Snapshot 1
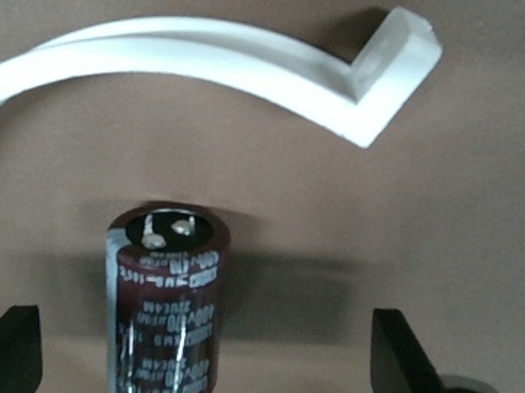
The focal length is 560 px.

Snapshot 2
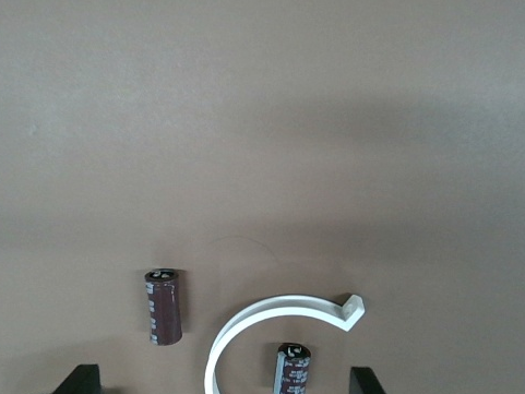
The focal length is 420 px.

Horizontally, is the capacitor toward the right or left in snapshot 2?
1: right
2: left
2
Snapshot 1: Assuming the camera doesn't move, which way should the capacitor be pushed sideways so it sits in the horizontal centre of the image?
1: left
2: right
2
